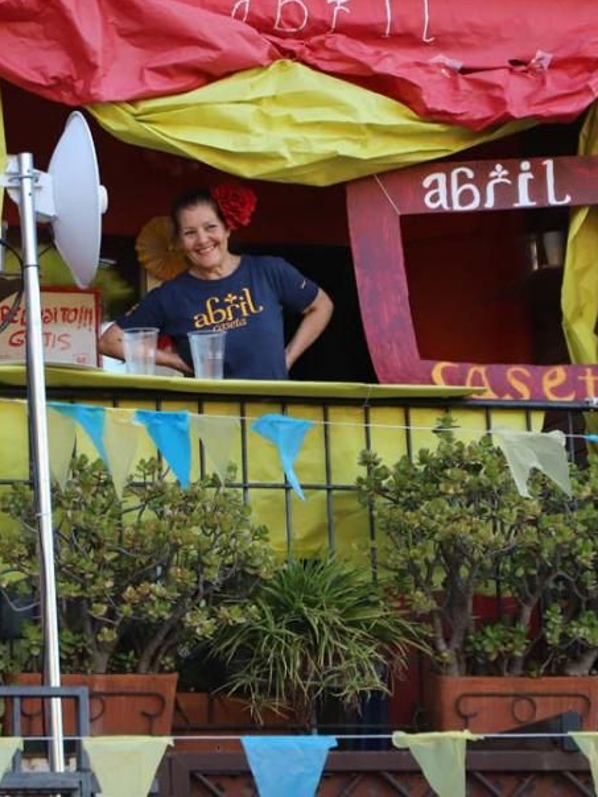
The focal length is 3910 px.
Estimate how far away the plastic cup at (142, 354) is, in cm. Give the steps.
Edge pixels: (140, 328), (140, 374)
Real size ≈ 17.9 cm
Apparent size = 374 - 328 = 46 px
Distance from the camera = focal length × real size / apparent size = 3910 × 17.9 / 46 = 1521.5 cm
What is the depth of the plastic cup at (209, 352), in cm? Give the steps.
Edge pixels: (207, 331), (207, 379)
Real size ≈ 18.7 cm
Apparent size = 379 - 331 = 48 px
Distance from the camera = focal length × real size / apparent size = 3910 × 18.7 / 48 = 1523.3 cm
